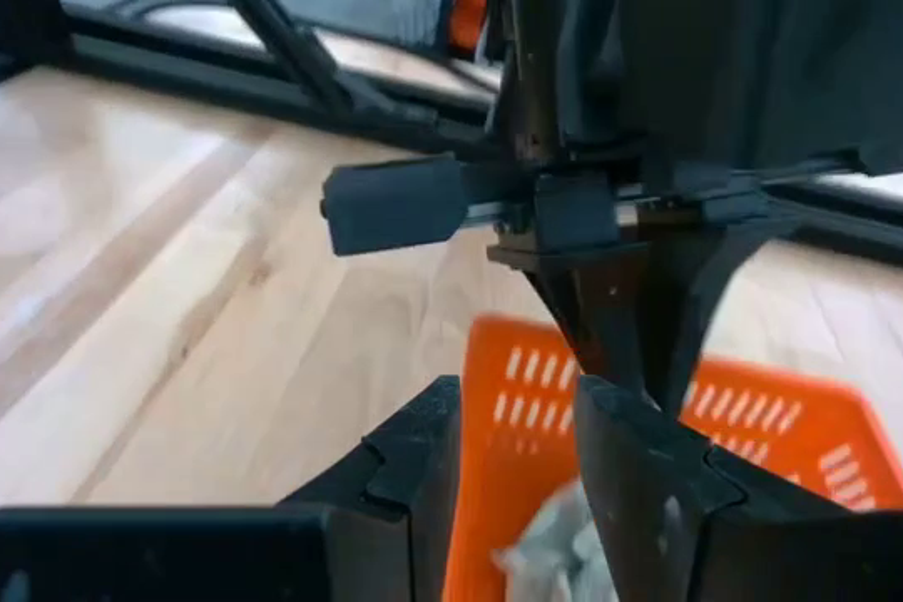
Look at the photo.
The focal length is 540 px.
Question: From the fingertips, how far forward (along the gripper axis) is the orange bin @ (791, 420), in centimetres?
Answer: Roughly 8.7 centimetres.

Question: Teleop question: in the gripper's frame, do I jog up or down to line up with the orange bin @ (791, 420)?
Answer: Move down.

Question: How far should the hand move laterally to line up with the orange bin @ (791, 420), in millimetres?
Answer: Around 118 millimetres to the right.

